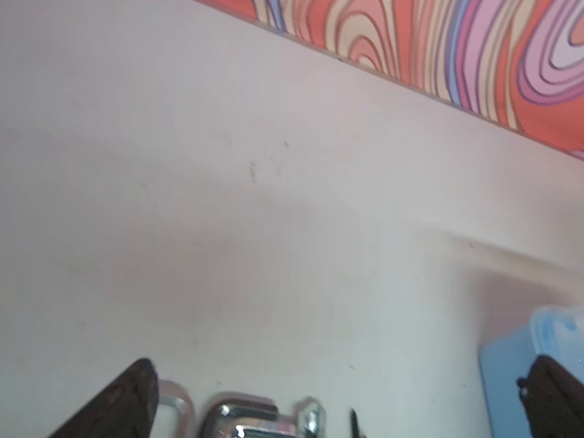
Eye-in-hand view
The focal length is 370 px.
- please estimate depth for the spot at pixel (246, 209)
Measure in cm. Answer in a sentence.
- The estimated depth of the spot at pixel (246, 209) from the camera is 32.3 cm.
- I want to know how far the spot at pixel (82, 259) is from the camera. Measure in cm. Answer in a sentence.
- Judging by eye, the spot at pixel (82, 259) is 26.8 cm from the camera.
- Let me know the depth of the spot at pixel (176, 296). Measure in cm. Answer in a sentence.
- Looking through the camera, the spot at pixel (176, 296) is about 27.5 cm away.
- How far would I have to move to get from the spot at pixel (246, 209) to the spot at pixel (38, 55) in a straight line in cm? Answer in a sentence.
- The distance from the spot at pixel (246, 209) to the spot at pixel (38, 55) is 21.4 cm.
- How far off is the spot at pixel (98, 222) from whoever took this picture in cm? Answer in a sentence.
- From where the picture was taken, the spot at pixel (98, 222) is about 28.1 cm away.
